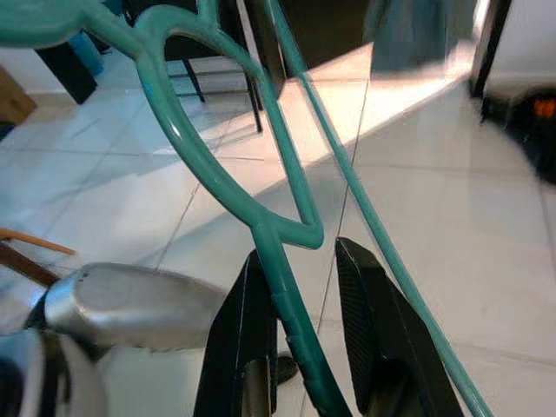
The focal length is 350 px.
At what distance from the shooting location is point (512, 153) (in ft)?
3.223

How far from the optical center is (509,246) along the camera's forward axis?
2.806 feet

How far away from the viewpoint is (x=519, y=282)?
81.4 cm

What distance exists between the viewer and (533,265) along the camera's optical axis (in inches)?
32.48

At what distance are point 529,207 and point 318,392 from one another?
103.4 centimetres

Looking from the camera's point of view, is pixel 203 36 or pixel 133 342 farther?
pixel 133 342

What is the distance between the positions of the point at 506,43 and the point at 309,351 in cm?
117.5

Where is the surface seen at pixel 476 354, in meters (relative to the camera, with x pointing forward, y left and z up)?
(0.760, -0.433, -0.329)

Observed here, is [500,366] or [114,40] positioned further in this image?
[500,366]

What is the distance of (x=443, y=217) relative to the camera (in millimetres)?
927

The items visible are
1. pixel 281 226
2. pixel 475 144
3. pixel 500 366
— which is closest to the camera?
pixel 281 226

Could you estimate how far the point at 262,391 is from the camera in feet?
0.218

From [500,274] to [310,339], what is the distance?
0.925m

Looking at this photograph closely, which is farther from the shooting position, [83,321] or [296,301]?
[83,321]

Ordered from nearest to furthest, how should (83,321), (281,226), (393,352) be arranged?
(393,352), (281,226), (83,321)

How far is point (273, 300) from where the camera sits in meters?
0.081

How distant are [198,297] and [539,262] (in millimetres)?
827

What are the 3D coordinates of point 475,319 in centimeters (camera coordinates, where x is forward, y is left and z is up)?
(79.6, -45.1, -26.4)

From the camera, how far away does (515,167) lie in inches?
37.72

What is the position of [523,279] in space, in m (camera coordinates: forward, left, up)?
(0.817, -0.574, -0.178)

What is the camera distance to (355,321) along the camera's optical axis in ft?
0.271

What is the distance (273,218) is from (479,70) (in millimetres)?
1162

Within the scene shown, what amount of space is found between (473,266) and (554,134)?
1.313 feet
